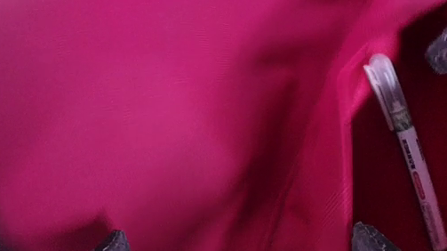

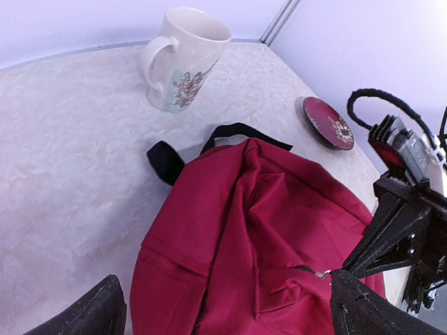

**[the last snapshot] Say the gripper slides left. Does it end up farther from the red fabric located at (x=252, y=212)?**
Yes

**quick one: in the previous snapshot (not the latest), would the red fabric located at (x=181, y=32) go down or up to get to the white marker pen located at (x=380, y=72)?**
down

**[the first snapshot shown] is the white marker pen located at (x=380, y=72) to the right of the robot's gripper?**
Yes

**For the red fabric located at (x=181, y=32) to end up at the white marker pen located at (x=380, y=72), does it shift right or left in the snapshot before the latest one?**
right

